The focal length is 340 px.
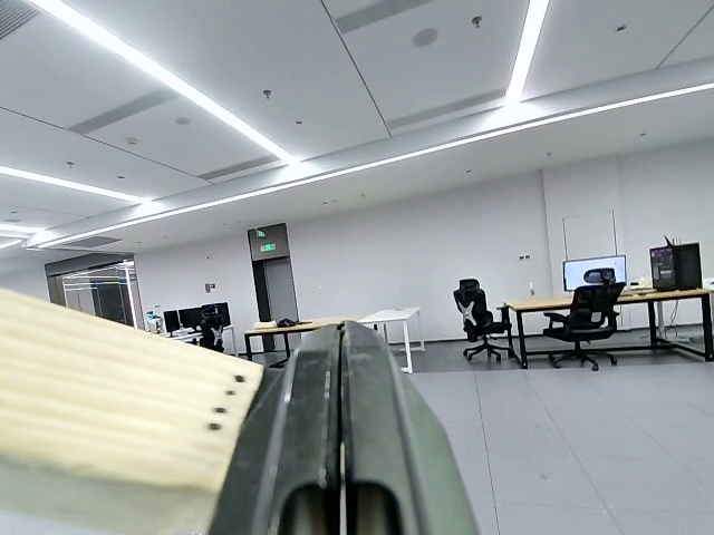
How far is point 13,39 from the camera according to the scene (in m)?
1.533

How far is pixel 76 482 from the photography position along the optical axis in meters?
0.072

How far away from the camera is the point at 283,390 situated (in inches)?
2.72

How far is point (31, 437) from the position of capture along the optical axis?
2.75 inches

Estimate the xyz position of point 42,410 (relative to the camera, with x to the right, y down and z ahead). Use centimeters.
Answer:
(-6.8, 2.5, 7.4)

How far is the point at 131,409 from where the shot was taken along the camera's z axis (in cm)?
8.3

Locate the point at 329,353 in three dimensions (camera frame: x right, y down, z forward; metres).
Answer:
(-0.005, 0.013, 0.078)

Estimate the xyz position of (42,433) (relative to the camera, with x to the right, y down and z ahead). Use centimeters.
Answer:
(-6.6, 2.9, 7.2)

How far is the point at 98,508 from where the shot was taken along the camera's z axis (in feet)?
0.244

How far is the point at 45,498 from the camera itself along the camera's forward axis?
0.239 ft

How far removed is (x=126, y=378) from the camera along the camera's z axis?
0.088 metres

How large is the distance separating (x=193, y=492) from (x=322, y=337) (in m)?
0.045

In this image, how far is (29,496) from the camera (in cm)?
7.3
